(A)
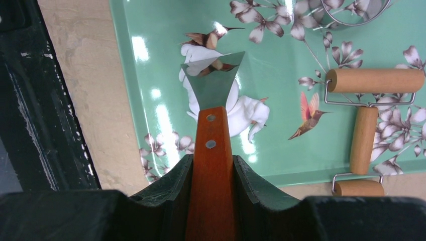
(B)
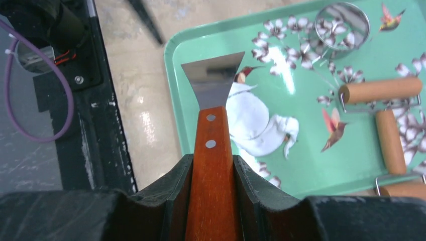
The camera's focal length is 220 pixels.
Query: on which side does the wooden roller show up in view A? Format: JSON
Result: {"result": "right"}
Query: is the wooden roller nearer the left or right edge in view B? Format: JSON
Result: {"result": "right"}
